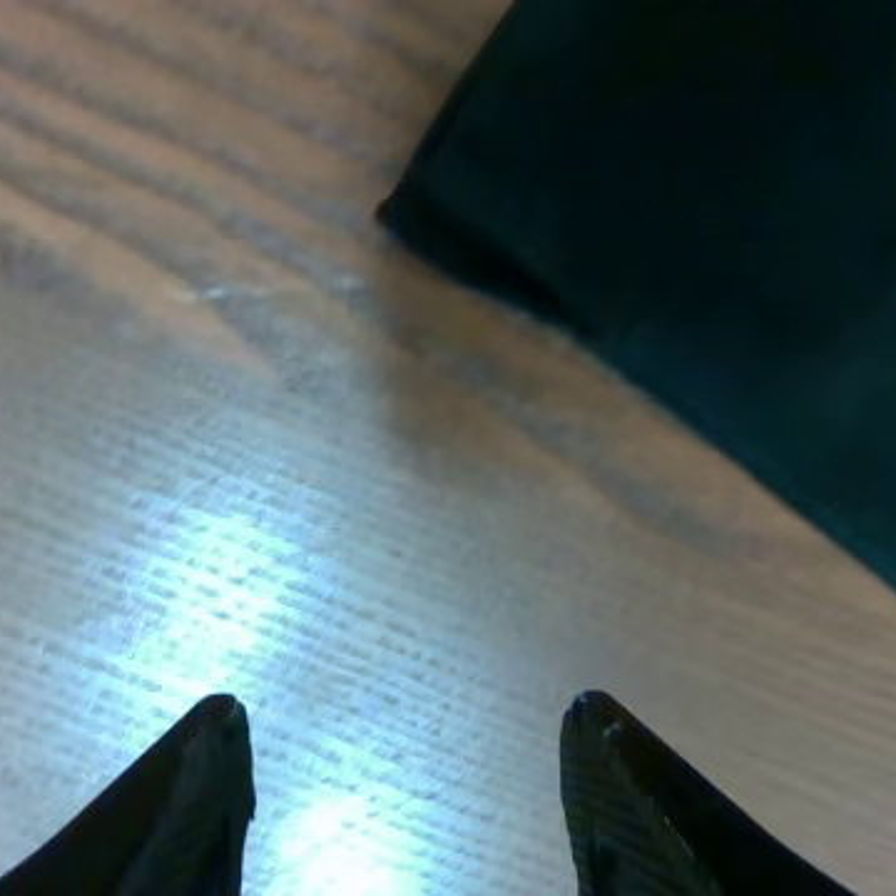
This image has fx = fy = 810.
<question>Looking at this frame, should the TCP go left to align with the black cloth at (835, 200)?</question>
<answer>no</answer>
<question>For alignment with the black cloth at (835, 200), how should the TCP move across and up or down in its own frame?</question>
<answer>Move 8.2 centimetres right and 4.8 centimetres up.</answer>
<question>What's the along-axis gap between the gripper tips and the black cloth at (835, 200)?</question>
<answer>8.7 centimetres from the fingertips.</answer>
